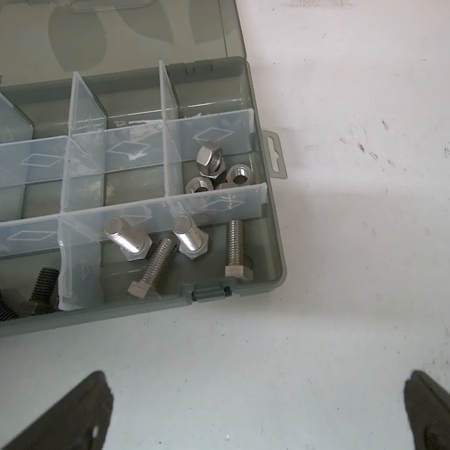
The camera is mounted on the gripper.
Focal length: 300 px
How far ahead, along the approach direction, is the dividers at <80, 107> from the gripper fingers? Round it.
About 20 centimetres
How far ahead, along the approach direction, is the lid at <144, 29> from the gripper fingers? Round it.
About 36 centimetres
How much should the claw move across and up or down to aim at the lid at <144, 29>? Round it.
Left: 13 centimetres, then up: 12 centimetres
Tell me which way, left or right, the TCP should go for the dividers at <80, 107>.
Left
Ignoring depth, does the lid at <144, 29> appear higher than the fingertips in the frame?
Yes
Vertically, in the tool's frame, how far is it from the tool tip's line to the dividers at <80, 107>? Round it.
Up: 6 centimetres
